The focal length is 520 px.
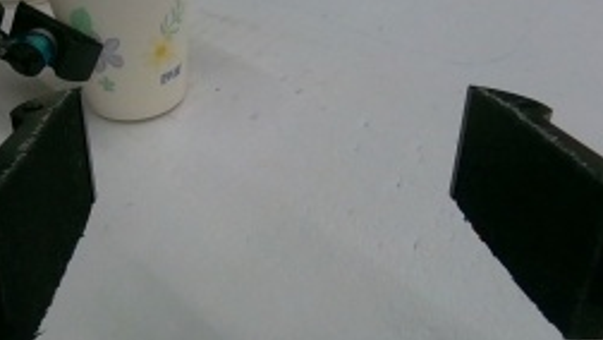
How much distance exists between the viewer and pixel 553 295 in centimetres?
9.1

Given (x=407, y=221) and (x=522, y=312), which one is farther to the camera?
(x=407, y=221)

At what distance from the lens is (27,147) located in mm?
80

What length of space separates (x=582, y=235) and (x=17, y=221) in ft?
0.282

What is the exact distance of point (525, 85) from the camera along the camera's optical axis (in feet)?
0.961

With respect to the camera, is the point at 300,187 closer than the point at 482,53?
Yes

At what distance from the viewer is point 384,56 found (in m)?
0.310

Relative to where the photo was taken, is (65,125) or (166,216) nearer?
(65,125)

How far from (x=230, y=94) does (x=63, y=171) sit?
0.189 meters

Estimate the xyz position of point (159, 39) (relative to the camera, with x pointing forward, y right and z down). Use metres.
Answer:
(0.231, -0.065, -0.060)

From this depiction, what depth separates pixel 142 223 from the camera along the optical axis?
209mm

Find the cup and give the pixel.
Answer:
(125, 15)

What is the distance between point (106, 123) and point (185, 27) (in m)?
0.064

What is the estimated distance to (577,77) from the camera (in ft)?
0.983

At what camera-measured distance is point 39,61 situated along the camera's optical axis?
0.679 ft

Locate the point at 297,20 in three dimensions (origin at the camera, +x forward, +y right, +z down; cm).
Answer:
(33.8, -0.3, -9.8)

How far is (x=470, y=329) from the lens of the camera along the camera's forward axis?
0.610 feet

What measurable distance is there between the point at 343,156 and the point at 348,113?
3.2 cm
